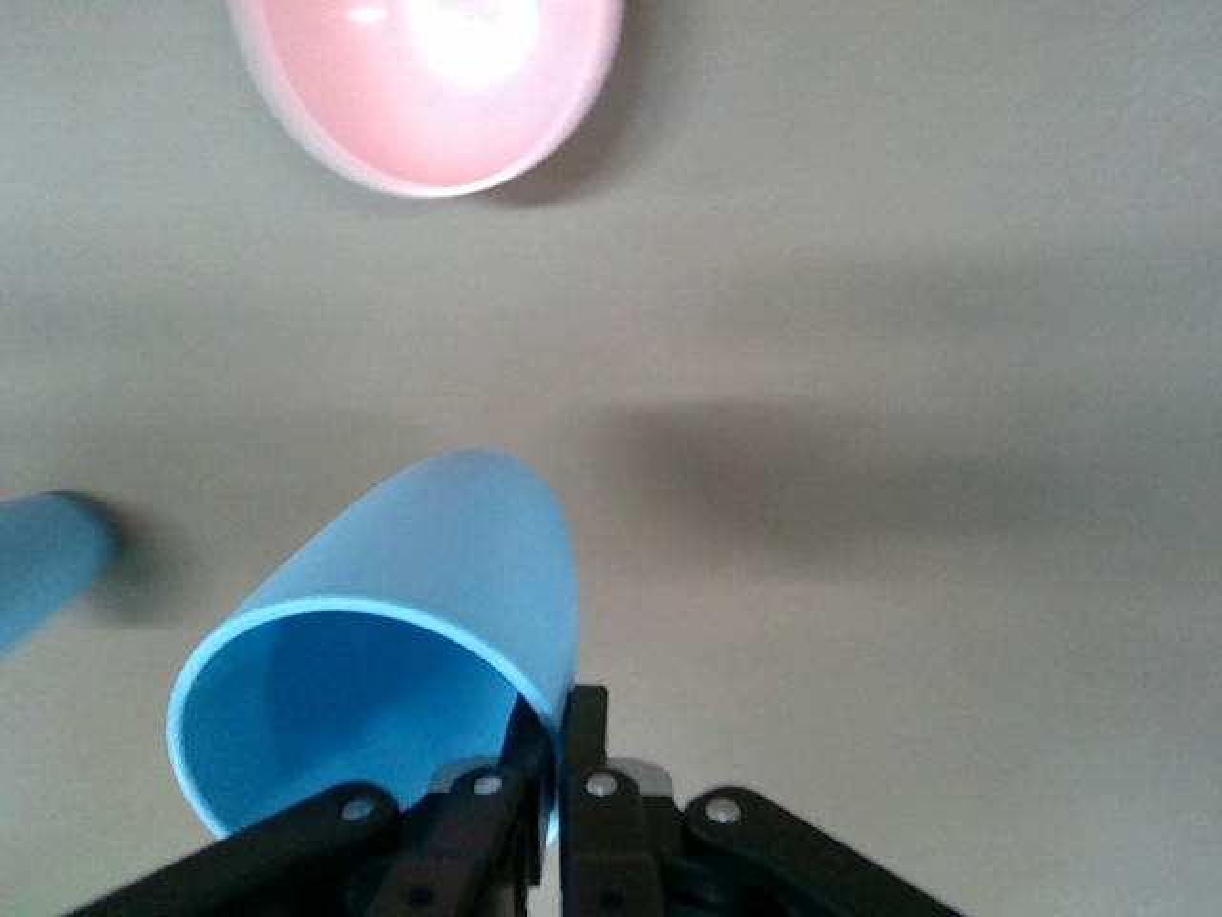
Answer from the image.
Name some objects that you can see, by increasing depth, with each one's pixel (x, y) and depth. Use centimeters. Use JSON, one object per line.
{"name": "pink bowl", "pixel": [407, 98], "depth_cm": 30.5}
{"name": "blue cylindrical object", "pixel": [52, 545], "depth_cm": 38.2}

